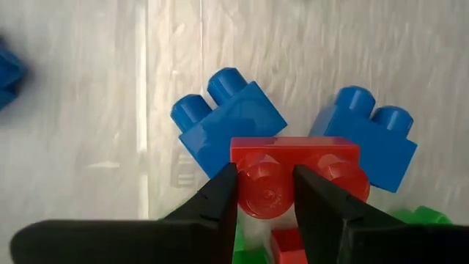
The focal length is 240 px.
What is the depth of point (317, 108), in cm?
19.2
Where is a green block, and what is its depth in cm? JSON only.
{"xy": [423, 215], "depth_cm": 16.9}
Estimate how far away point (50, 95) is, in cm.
18.2
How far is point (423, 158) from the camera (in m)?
0.196
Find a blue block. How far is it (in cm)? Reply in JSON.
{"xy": [245, 116], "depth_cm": 15.5}
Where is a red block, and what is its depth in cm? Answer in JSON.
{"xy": [266, 157], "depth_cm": 10.2}
